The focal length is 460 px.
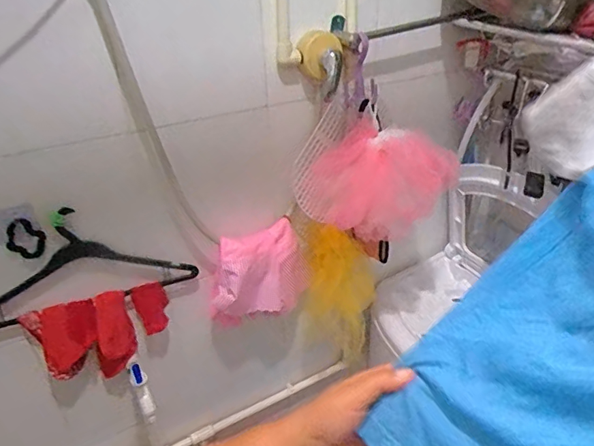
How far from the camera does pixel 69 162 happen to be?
794 millimetres

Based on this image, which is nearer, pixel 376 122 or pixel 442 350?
pixel 442 350

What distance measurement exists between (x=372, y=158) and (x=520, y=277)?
52.5 centimetres

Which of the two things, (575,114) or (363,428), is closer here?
(575,114)

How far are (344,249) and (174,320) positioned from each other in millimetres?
396

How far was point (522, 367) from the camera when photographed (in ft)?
1.070

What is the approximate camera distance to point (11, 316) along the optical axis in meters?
0.828

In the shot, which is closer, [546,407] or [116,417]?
[546,407]

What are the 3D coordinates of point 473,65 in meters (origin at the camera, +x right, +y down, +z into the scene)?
(0.400, -0.355, 1.042)

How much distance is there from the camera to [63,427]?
3.339 feet

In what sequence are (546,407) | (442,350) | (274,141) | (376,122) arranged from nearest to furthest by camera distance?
(546,407) < (442,350) < (376,122) < (274,141)

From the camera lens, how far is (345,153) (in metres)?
0.891

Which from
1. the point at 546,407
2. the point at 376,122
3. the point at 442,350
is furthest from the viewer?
the point at 376,122

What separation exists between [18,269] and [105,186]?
0.202 m

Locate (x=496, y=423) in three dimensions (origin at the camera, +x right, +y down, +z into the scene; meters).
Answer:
(0.145, 0.145, 0.334)

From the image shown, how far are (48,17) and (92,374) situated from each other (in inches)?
27.39

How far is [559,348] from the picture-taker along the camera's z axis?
31.0 centimetres

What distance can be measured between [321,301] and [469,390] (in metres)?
0.680

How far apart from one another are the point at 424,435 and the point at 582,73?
298 millimetres

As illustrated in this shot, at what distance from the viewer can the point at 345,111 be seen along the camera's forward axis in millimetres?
926

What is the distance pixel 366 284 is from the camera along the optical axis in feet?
3.414

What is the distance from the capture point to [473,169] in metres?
1.178

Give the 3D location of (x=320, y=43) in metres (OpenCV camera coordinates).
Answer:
(0.044, -0.330, 0.855)
